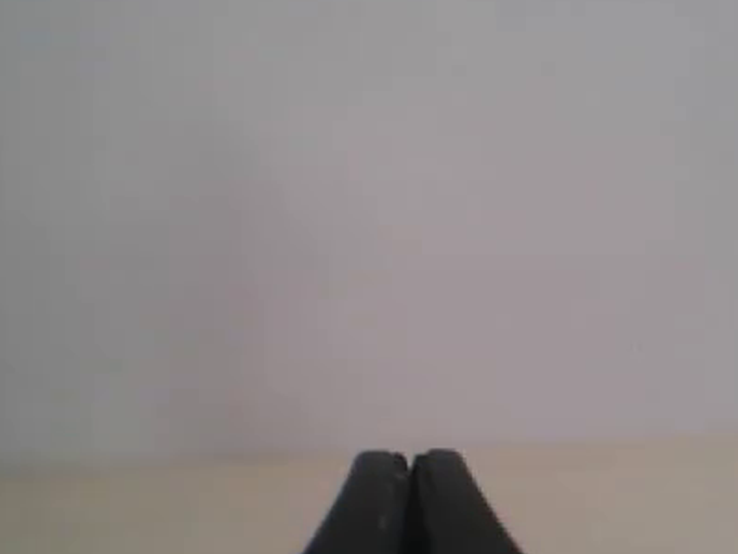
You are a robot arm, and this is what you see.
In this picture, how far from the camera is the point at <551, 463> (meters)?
Around 0.729 m.
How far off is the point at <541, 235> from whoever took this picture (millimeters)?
Close to 688 mm.
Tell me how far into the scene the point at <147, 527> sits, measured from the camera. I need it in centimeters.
Approximately 71.5 cm.
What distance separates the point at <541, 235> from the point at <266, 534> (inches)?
~11.9 in
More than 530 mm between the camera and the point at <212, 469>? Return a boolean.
True
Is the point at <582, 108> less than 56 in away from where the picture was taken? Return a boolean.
True
